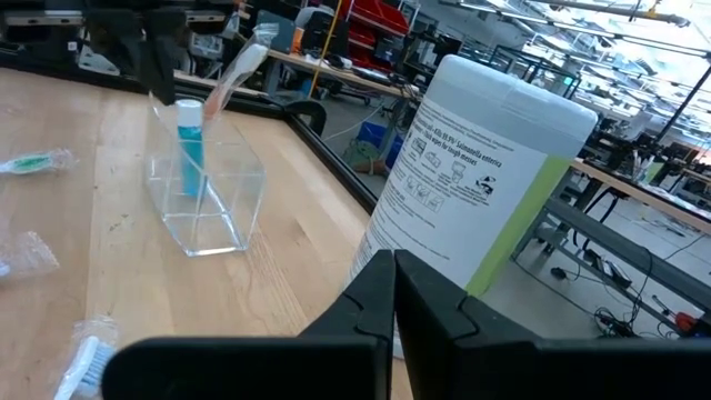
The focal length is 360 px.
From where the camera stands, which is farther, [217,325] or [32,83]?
[32,83]

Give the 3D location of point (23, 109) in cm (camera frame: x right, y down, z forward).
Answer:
(-37.5, -10.4, 40.1)

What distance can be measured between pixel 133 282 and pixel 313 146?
16.35 inches

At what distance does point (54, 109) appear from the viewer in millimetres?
426

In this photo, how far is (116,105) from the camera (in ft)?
1.643

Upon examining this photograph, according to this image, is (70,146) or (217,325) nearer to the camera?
(217,325)

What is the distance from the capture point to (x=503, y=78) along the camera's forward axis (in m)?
0.200

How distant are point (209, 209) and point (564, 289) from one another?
9.104ft

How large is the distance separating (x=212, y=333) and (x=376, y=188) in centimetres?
267.7

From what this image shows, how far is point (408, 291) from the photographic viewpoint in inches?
3.32

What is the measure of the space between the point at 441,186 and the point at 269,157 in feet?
1.194

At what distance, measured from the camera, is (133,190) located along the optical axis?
0.345 meters

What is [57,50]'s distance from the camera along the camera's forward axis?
19.82 inches

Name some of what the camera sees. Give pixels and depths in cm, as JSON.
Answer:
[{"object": "toothbrush", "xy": [236, 69], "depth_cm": 32.7}, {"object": "teal toothpaste tube", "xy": [190, 142], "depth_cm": 31.8}]

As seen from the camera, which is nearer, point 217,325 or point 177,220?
point 217,325

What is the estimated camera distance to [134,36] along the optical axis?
29.7cm

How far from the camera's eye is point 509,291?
2233 mm

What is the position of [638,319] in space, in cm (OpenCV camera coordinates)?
(181.1, 75.9, 229.4)
